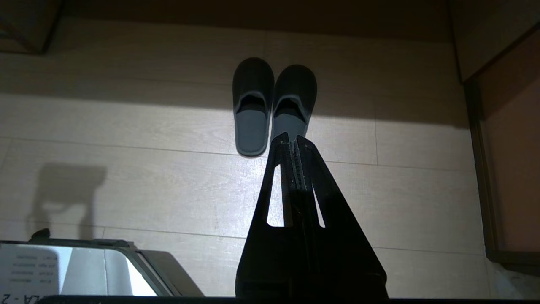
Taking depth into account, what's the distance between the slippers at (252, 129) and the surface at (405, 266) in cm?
47.6

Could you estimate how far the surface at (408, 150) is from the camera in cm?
69.1

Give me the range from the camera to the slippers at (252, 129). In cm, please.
68.9

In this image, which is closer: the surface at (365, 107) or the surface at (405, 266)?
surface at (405, 266)

